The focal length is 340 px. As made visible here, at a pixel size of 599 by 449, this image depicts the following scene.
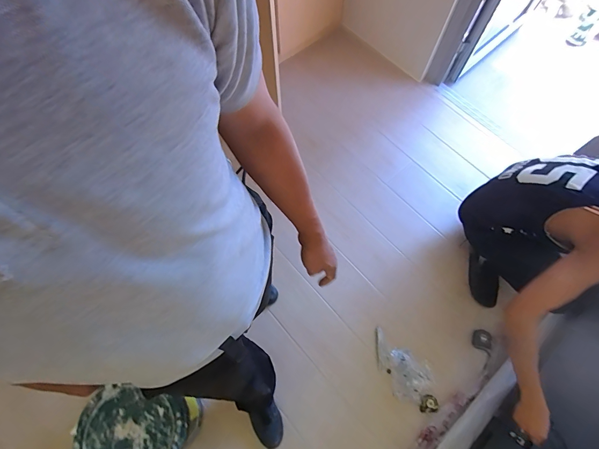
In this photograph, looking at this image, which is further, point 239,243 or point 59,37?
point 239,243

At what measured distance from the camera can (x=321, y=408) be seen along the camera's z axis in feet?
4.21

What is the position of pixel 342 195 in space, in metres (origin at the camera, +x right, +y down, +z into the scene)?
(0.195, -0.131, 1.541)

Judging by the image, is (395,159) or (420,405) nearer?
(420,405)

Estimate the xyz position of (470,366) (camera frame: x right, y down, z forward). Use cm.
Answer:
(65.7, 54.4, 129.7)

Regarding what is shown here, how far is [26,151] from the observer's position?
15.8 centimetres

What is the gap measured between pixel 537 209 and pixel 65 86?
4.051 feet

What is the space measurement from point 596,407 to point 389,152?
4.027 feet

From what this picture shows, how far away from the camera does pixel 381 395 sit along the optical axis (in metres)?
1.27

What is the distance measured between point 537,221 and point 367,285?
0.64 meters

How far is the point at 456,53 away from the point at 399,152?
57.7 centimetres

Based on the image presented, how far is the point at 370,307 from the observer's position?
1379mm

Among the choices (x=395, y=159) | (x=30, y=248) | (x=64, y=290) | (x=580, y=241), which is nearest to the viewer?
(x=30, y=248)

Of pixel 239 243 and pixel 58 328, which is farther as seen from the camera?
pixel 239 243

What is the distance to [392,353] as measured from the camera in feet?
4.28

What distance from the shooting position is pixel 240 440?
4.103 feet

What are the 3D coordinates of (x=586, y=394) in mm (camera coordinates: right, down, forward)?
(967, 573, 1137)

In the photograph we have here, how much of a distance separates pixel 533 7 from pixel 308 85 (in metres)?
1.32

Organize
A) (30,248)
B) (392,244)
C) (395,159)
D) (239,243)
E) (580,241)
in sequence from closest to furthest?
(30,248) < (239,243) < (580,241) < (392,244) < (395,159)

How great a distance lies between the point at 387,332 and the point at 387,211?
1.734 feet

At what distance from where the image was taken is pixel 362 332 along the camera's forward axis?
1342mm

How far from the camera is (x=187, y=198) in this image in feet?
0.80

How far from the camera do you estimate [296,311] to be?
4.459 feet
